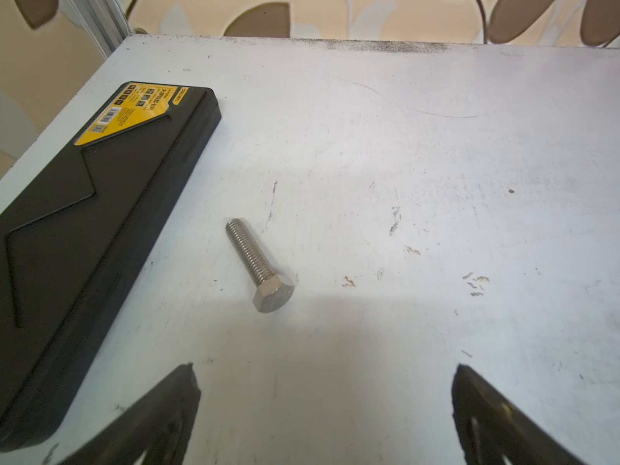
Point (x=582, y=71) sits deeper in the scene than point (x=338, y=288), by 0.118m.
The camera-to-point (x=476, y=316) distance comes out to 0.152m.
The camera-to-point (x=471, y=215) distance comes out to 0.190m.
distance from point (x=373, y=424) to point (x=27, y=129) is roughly 0.413m
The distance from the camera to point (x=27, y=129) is 0.289m.
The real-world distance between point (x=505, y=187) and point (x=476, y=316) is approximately 0.113m.
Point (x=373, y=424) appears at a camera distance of 0.129m.
